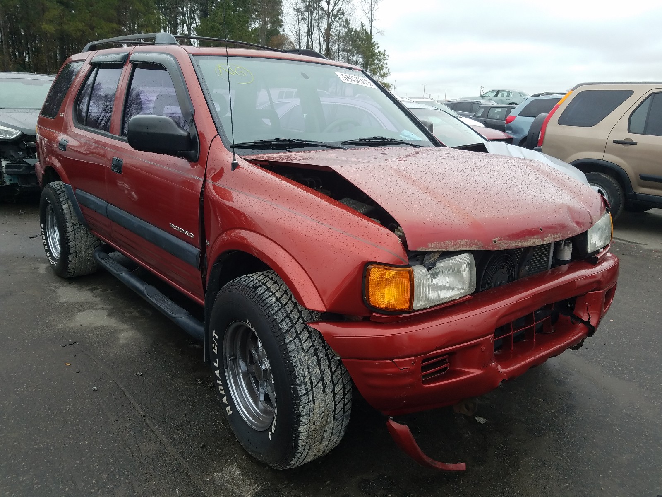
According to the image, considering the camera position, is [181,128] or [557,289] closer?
[557,289]

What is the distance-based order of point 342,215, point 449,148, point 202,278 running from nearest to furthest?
point 342,215 → point 202,278 → point 449,148

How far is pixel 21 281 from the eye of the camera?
415 centimetres

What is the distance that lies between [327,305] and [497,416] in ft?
4.39

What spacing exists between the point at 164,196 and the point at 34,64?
31.5m

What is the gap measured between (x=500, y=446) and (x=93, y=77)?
143 inches

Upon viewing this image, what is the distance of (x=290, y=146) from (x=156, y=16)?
3137 cm

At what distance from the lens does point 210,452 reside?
7.09 ft

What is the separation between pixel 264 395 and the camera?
7.17ft

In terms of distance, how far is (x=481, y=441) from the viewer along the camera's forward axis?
89.2 inches

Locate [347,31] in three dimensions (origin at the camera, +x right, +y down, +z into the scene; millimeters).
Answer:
(1277, -16538, 37031)

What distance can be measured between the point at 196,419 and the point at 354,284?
129 centimetres

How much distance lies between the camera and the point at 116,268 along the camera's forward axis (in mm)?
3469

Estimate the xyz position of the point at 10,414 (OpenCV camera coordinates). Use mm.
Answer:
(-1580, 816, 2393)

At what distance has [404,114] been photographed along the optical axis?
3311 mm

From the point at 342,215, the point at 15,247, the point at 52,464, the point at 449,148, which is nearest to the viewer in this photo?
the point at 342,215

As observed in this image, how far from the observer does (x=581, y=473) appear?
2078 millimetres

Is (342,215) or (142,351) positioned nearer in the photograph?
(342,215)

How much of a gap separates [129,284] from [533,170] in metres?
2.56

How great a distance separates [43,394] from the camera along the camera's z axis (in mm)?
2564

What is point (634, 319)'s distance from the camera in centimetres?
371

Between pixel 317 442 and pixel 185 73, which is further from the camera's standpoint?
pixel 185 73

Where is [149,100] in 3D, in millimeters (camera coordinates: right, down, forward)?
(-1062, -868, 2844)
